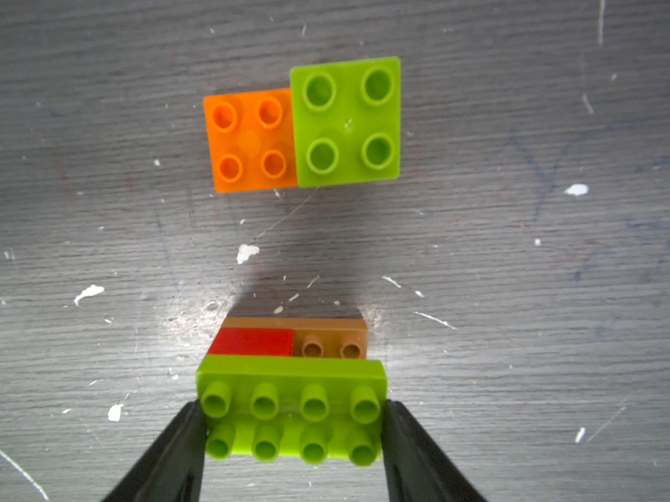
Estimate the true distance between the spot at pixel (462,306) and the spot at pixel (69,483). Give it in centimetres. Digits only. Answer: 22.1
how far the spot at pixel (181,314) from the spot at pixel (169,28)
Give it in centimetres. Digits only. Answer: 10.5
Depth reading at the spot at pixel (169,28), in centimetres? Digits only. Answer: 9.6
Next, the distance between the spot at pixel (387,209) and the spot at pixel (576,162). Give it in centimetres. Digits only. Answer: 7.2
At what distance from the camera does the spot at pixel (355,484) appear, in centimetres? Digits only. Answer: 15.0
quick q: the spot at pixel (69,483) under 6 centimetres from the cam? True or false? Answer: false
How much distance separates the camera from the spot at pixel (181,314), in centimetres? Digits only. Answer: 12.1
